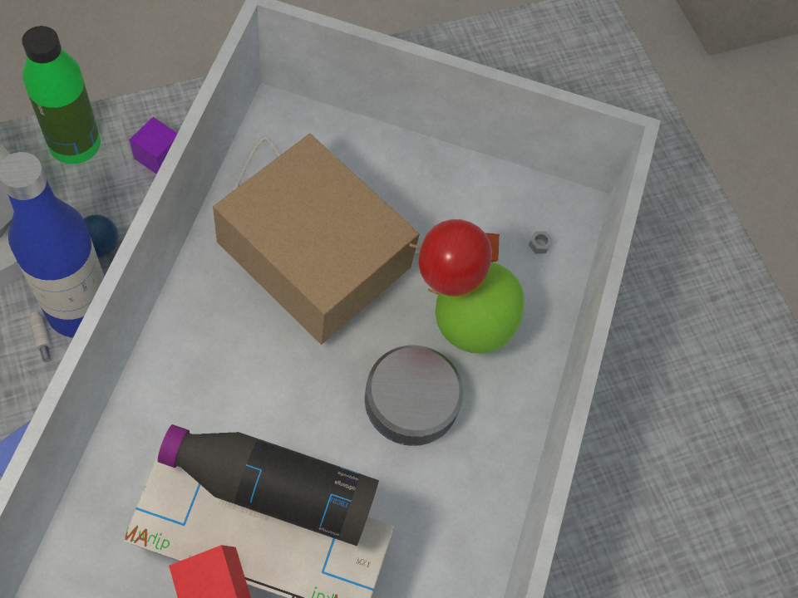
Q: Is the breadth of the bottle @ x=59, y=97 smaller than 24mm?
1) Yes
2) No
A: 2) No
Q: Planning a pinch grasp on the can: how wide is it?
1) 84mm
2) 49mm
3) 142mm
A: 1) 84mm
Q: camera to the bottle @ x=59, y=97 distance pls
1) 1937mm
2) 916mm
A: 2) 916mm
